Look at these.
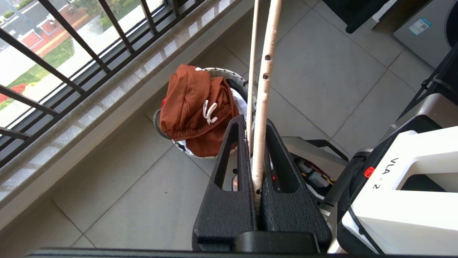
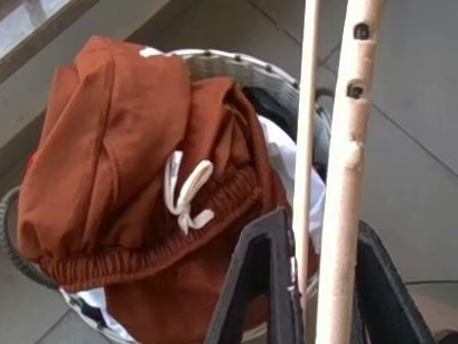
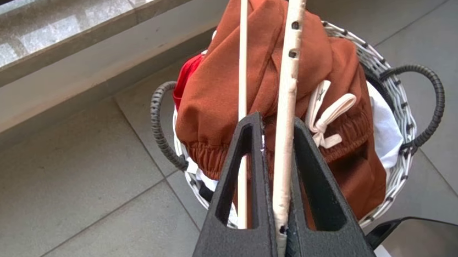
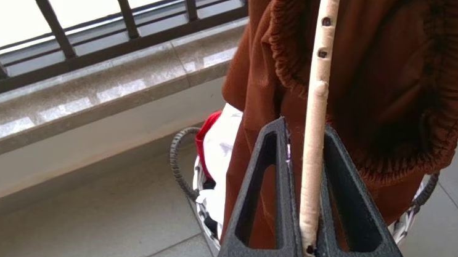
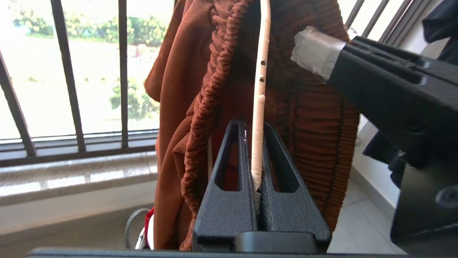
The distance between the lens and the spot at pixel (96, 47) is 575 millimetres.
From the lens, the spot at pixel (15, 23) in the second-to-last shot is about 761 millimetres away.
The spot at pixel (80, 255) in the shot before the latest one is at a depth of 950 millimetres.
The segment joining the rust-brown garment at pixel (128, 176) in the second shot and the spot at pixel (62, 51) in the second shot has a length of 464 millimetres.
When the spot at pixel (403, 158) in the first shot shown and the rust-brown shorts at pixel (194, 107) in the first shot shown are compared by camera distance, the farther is the rust-brown shorts at pixel (194, 107) in the first shot shown.
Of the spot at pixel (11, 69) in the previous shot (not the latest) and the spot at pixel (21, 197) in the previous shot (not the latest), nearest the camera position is the spot at pixel (11, 69) in the previous shot (not the latest).
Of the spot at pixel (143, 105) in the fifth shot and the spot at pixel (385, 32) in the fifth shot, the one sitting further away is the spot at pixel (385, 32) in the fifth shot.
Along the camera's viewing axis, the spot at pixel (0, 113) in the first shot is 753 millimetres out.
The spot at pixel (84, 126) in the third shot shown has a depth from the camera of 836 millimetres.
